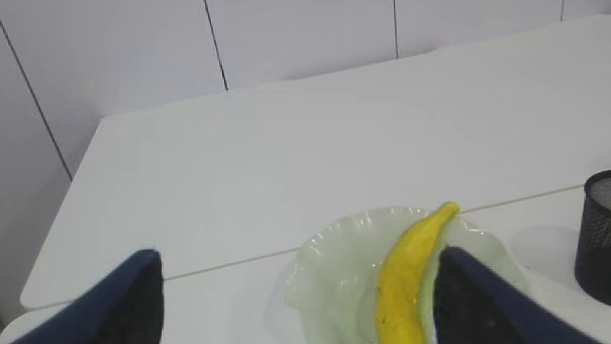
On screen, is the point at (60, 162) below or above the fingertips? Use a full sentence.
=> The point at (60, 162) appears above the fingertips in the photo.
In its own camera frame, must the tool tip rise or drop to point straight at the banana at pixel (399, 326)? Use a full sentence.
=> In the camera picture, the vertical way to aim at the banana at pixel (399, 326) is down.
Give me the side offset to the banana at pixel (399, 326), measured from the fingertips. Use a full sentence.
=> The horizontal offset in the image from the tool tip to the banana at pixel (399, 326) is 8.8 cm to the right.
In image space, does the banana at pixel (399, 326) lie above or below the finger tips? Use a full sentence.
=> In the 2D image, the banana at pixel (399, 326) is below the finger tips.
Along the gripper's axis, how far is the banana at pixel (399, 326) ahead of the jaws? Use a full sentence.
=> Ignoring sideways offset, the banana at pixel (399, 326) is ahead of the fingertips along the tool axis by 23.3 cm.
